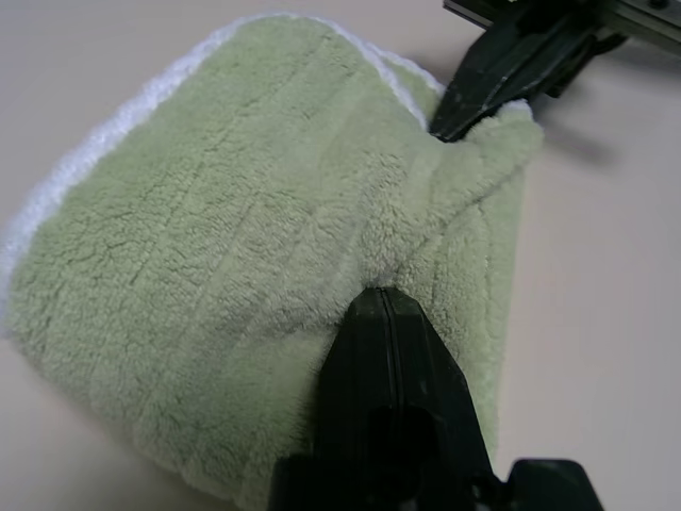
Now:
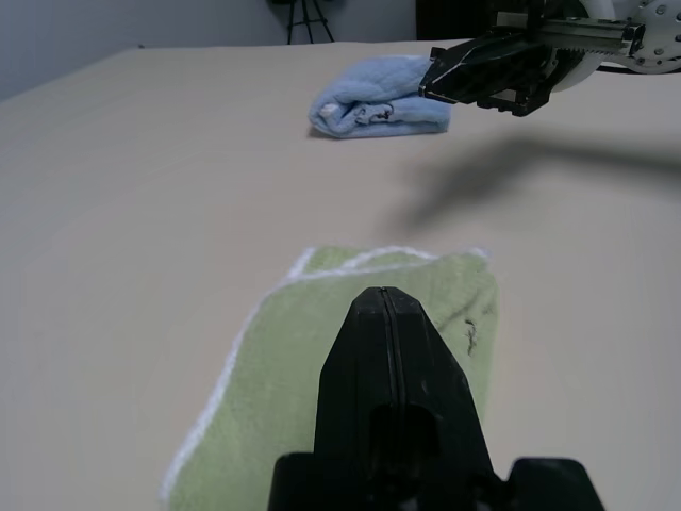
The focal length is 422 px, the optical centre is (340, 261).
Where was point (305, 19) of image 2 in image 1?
out of view
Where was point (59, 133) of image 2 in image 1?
out of view
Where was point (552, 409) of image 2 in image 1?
[612, 295]
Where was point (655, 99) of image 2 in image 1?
out of view
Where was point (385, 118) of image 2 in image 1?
out of view
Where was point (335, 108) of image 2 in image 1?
out of view
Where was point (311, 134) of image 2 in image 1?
out of view
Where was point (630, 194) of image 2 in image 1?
out of view
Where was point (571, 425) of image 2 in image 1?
[639, 317]
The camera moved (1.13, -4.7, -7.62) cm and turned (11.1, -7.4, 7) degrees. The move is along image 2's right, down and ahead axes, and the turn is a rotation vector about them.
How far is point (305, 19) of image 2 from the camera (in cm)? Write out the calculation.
Same point in image 1: out of view, so can't triangulate
Depth ~ 219.8 cm
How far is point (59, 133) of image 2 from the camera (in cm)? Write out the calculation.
Same point in image 1: out of view, so can't triangulate
Depth ~ 60.8 cm
